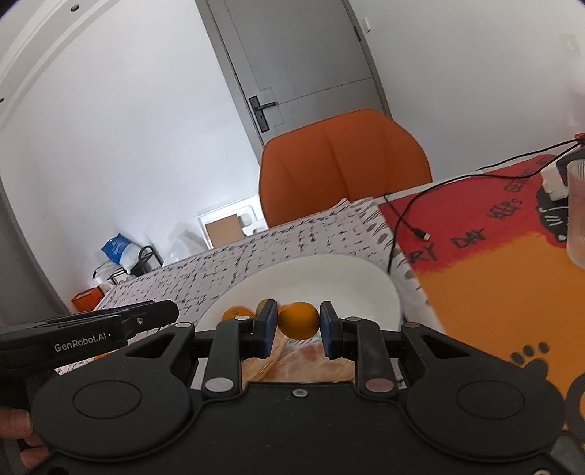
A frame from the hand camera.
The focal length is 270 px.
Question: Is the small orange fruit located at x=299, y=319 less than 72 mm away from where the picture was taken? Answer yes or no.
Answer: No.

Question: Is the distance from the camera to the spot at x=152, y=202 smaller than the distance from the camera to the spot at x=335, y=42? Answer yes or no.
Answer: No.

Question: How far away does the spot at x=256, y=129 sit from the point where this was shot?
Answer: ~1558 mm.

Question: the spot at x=370, y=345 or the spot at x=315, y=83 nearer to camera
Answer: The spot at x=370, y=345.

Question: Estimate the distance between the camera and the spot at x=458, y=284.
Answer: ~250 mm.

Question: What is the depth value of the spot at x=496, y=76?
Answer: ~511 mm.

